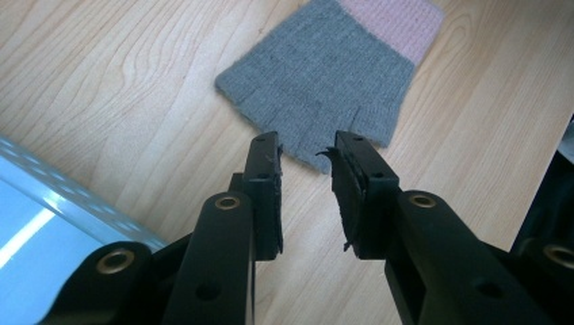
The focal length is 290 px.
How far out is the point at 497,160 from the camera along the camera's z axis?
21.9 centimetres

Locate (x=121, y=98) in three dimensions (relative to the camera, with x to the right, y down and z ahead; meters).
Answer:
(-0.102, -0.039, 0.179)

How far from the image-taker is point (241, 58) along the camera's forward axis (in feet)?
0.636

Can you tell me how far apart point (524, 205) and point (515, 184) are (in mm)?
16

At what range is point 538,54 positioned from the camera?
24.5cm

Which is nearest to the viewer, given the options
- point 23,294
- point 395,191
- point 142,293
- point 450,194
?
point 142,293

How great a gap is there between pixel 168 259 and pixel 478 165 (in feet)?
0.737

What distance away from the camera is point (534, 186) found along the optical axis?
220mm

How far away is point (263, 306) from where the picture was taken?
0.562 ft

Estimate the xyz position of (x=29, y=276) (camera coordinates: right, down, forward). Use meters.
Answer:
(-0.135, 0.060, 0.153)

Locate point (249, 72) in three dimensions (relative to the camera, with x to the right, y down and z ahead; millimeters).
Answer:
(-25, -59, 193)

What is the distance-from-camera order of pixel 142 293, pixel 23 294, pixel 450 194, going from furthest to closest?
pixel 450 194 → pixel 23 294 → pixel 142 293

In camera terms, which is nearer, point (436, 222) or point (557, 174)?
point (436, 222)

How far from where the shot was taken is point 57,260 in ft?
0.514

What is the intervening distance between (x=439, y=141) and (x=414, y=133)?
2.0cm

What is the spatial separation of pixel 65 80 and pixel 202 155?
0.093 metres

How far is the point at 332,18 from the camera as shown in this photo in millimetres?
216

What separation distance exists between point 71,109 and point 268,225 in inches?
6.28

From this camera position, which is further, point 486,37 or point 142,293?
point 486,37

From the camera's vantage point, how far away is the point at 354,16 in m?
0.220

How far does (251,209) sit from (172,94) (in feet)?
0.455

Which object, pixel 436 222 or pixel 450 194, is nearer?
pixel 436 222

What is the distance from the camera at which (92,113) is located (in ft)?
0.572
